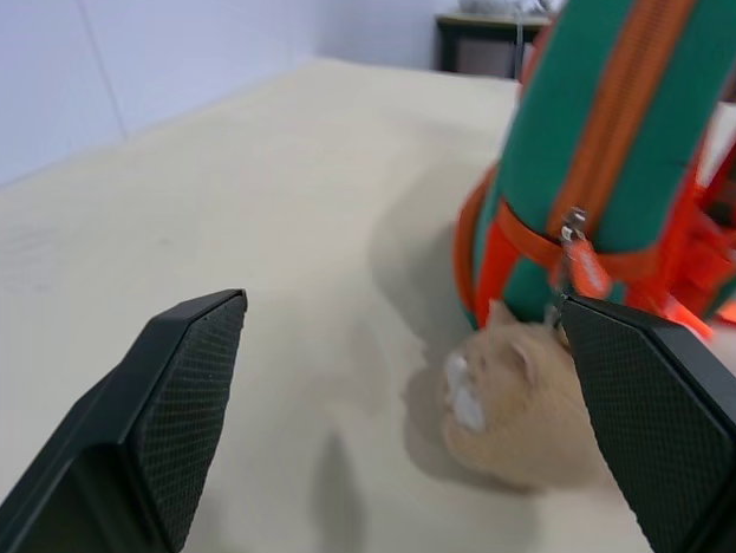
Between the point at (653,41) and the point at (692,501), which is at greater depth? The point at (653,41)
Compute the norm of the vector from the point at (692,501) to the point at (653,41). 151 millimetres
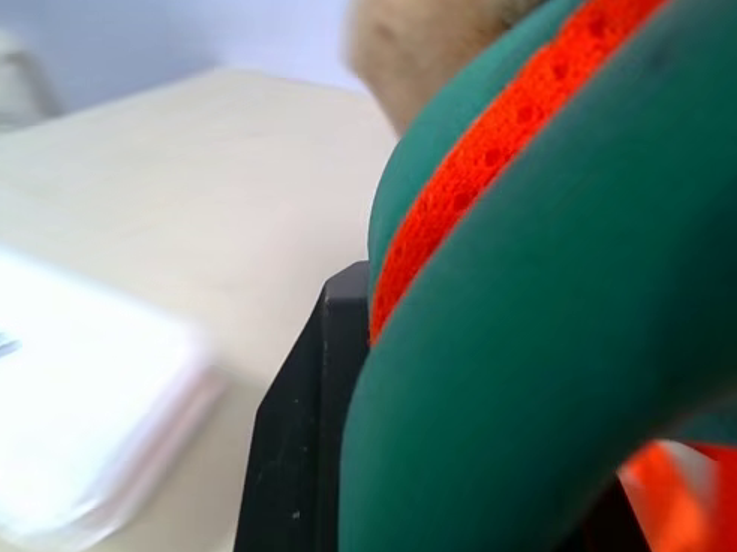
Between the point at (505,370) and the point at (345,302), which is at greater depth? The point at (345,302)
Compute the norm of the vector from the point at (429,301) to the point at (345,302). 25 millimetres
